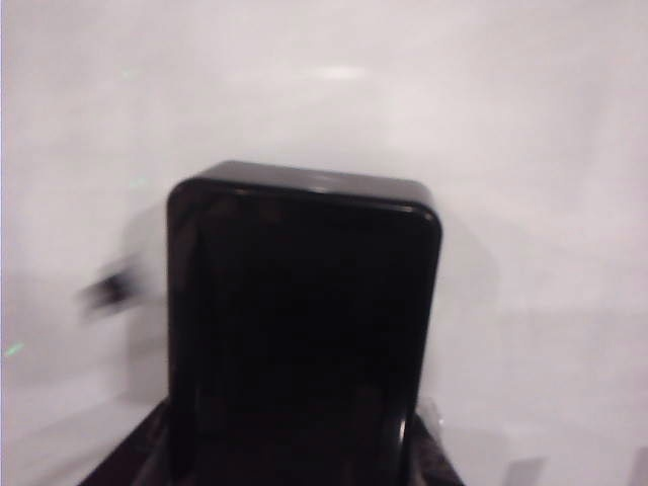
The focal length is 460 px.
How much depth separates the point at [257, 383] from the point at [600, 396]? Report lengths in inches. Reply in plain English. The gap is 1.3 inches.
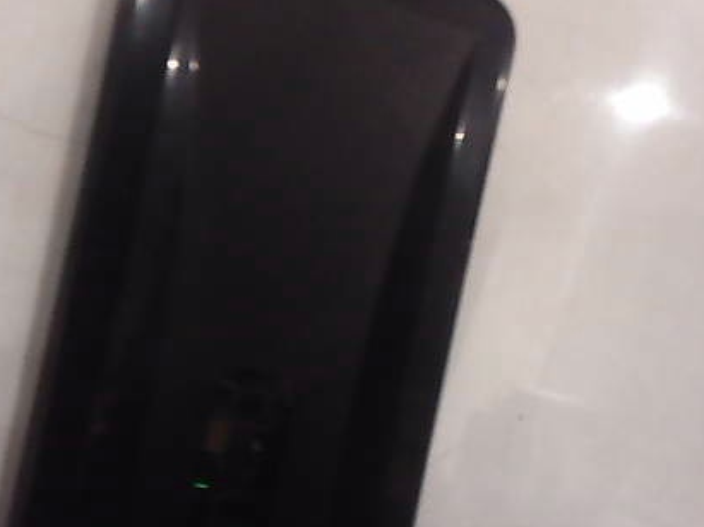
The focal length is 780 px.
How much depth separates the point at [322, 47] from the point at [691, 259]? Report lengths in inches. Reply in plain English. The gap is 1.4 inches.
